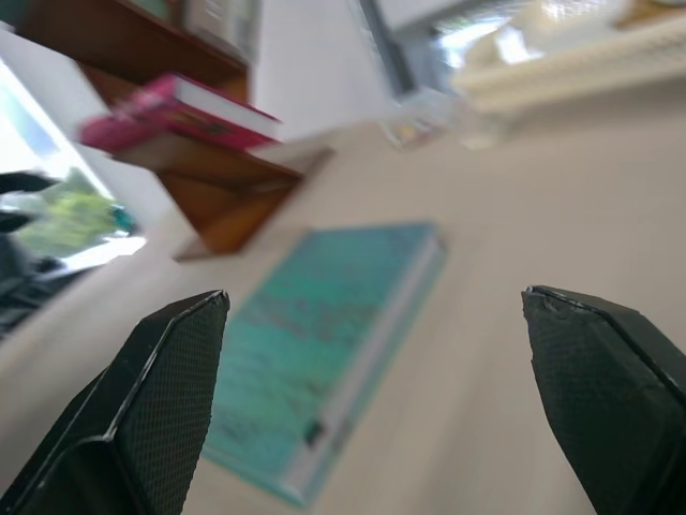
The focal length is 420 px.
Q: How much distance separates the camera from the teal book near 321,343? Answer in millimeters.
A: 313 mm
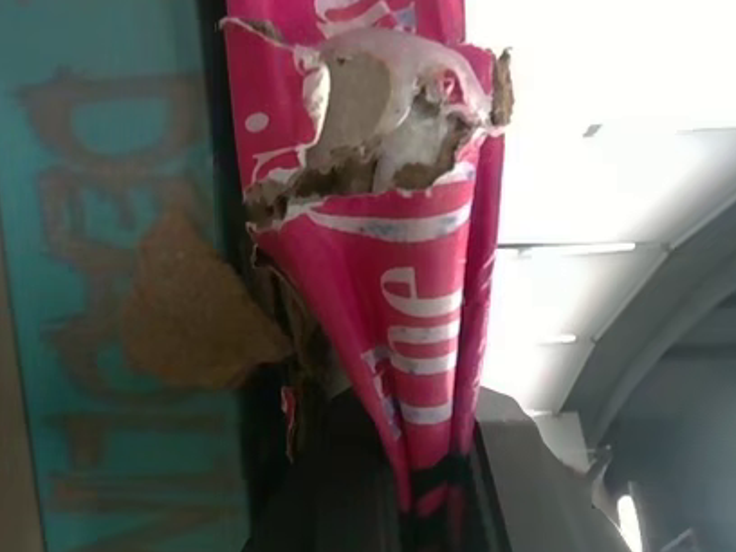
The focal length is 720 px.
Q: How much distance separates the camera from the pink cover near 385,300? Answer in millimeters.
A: 67 mm
